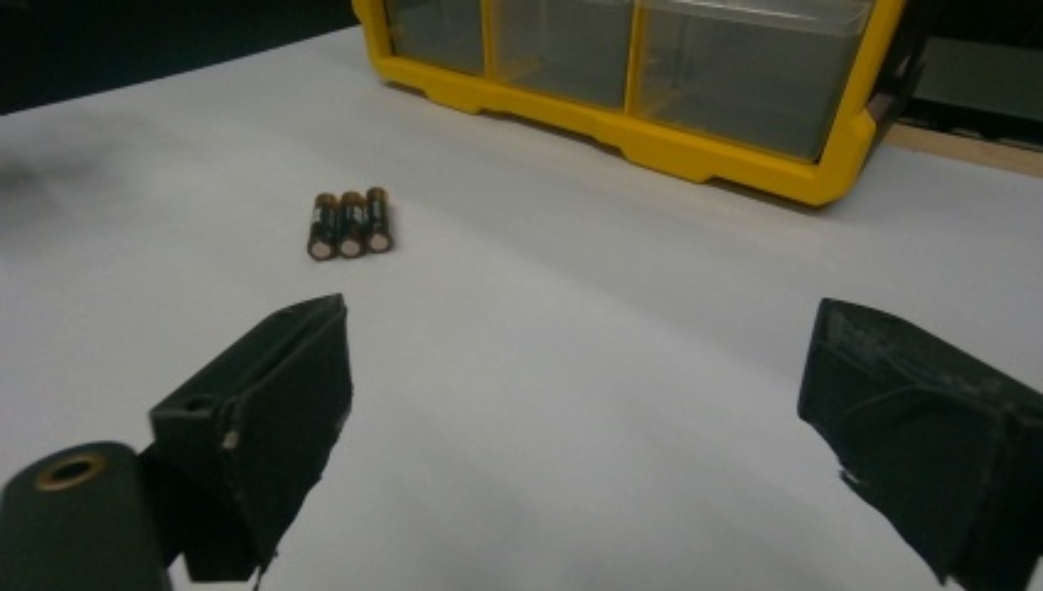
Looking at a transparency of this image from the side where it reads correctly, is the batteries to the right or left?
left
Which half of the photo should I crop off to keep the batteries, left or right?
right
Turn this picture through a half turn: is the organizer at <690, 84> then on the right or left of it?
left
